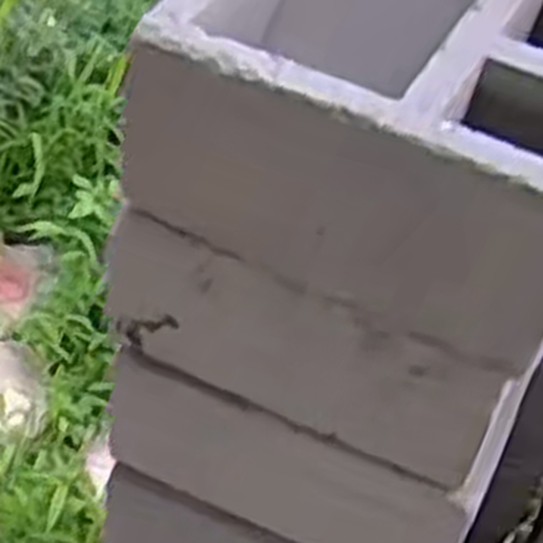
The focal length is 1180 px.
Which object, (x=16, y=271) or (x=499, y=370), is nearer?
(x=499, y=370)

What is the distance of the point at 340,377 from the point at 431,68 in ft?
0.49

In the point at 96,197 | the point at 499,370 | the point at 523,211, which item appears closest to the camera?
the point at 523,211

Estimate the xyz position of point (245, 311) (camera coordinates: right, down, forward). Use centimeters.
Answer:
(-1.3, 1.9, 55.9)

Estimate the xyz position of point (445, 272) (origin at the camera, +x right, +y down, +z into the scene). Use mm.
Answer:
(69, 1, 488)

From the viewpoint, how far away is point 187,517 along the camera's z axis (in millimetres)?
675

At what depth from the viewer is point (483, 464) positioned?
565mm

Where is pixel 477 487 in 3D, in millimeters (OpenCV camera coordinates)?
(98, 104, 574)

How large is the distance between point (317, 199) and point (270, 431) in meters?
0.16

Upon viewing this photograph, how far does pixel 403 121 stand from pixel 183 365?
19.8cm

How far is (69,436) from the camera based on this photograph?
1433 millimetres

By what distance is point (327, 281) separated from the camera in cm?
52.0

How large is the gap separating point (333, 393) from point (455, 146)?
0.15 m

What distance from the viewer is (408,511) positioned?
1.956ft

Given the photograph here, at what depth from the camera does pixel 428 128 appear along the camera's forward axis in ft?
1.51

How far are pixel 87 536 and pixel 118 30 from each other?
81.0 cm

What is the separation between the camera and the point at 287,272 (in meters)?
0.53

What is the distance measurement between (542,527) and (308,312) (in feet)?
1.41

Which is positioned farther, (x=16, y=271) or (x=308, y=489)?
(x=16, y=271)

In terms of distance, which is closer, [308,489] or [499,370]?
[499,370]

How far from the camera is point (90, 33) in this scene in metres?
1.69

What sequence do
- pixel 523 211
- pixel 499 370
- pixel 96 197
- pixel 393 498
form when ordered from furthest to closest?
pixel 96 197, pixel 393 498, pixel 499 370, pixel 523 211

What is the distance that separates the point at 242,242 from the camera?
52.8 centimetres
